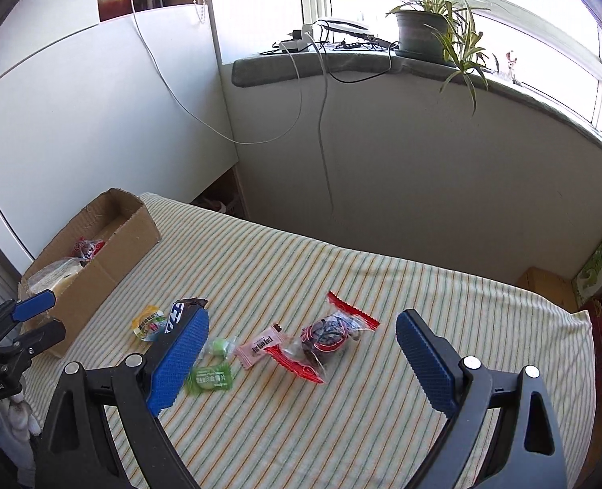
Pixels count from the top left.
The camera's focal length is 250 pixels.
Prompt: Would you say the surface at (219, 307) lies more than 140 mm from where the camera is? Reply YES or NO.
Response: YES

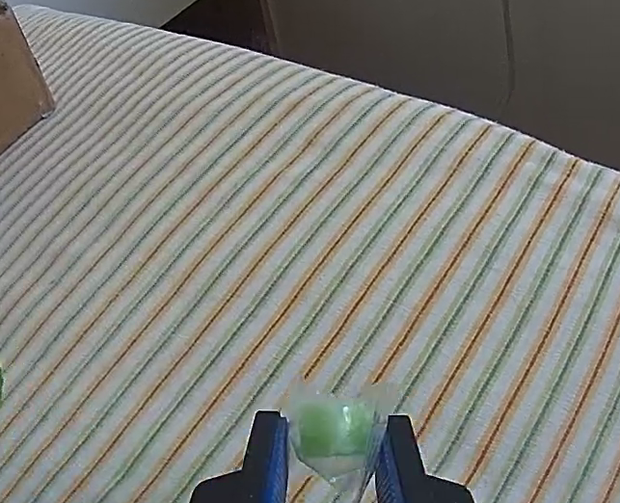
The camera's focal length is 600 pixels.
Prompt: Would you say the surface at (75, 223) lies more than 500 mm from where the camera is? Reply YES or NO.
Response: NO

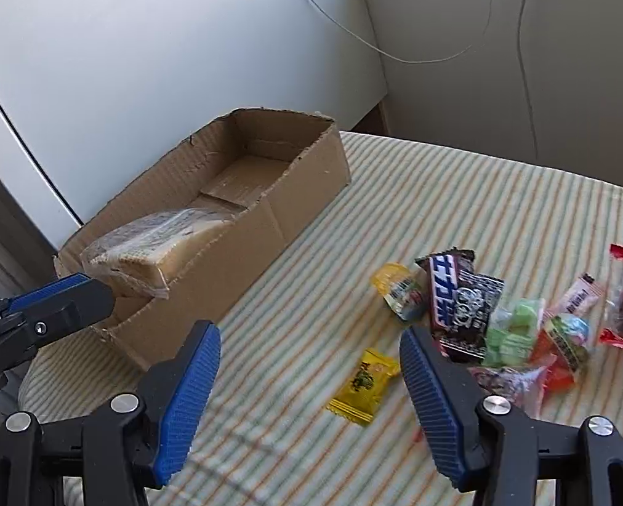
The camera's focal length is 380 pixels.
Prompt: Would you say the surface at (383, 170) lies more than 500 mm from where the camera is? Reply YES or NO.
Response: NO

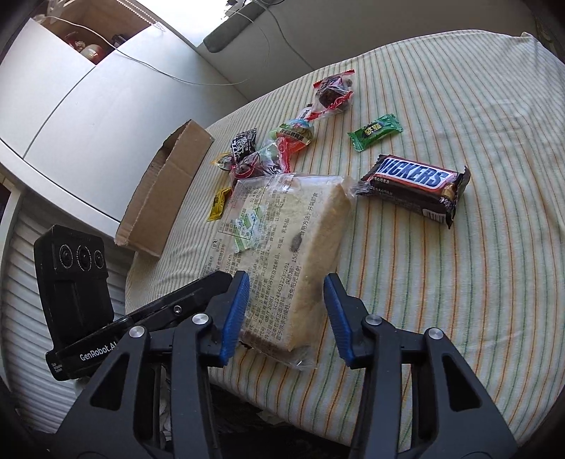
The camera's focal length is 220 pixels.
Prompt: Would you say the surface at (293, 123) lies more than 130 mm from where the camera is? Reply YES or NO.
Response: YES

